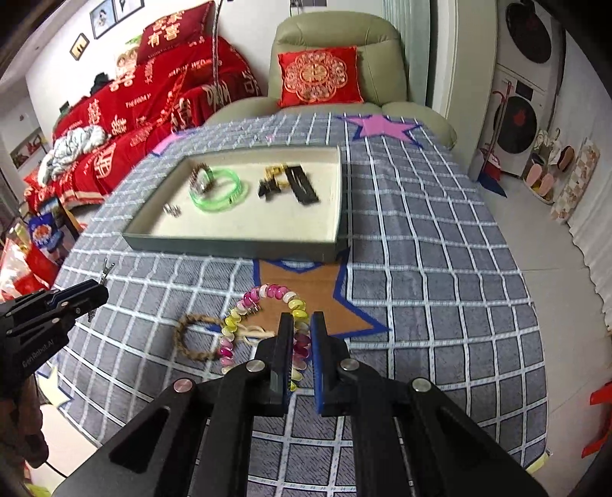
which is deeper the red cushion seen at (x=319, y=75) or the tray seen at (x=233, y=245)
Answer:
The red cushion is the farther one.
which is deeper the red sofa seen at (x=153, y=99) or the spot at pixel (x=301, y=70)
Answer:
The red sofa seen at (x=153, y=99) is the farther one.
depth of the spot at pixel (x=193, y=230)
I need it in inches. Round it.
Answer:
The depth is 11 inches.
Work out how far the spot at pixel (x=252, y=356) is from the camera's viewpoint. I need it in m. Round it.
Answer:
The depth is 0.19 metres.
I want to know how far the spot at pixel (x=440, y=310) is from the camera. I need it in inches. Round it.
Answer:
The depth is 8 inches.
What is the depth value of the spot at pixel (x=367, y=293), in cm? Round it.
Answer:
About 22 centimetres from the camera.
